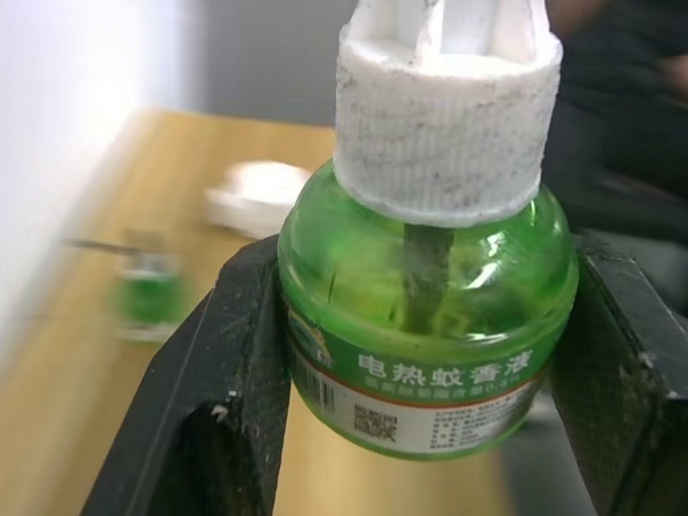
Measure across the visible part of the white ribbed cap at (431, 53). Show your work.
Real size: about 2.5 cm
Endpoints: (340, 51), (560, 58)
Size in the image = sqrt((560 - 340)^2 + (58 - 51)^2) = 220 px
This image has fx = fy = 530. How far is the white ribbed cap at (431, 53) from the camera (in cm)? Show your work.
Depth = focal length * real size / size in the image = 530 * 2.5 / 220 = 6.0 cm
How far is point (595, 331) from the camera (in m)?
0.07
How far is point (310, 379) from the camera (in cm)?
7.3
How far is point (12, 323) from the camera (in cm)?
30.0
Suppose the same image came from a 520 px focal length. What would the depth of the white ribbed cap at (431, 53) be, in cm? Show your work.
Depth = focal length * real size / size in the image = 520 * 2.5 / 220 = 5.9 cm
